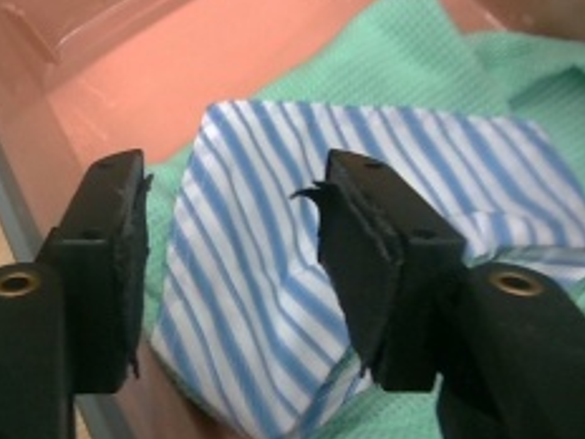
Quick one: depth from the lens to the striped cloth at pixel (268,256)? 6.7 inches
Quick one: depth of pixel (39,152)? 6.8 inches
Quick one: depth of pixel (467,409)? 3.1 inches
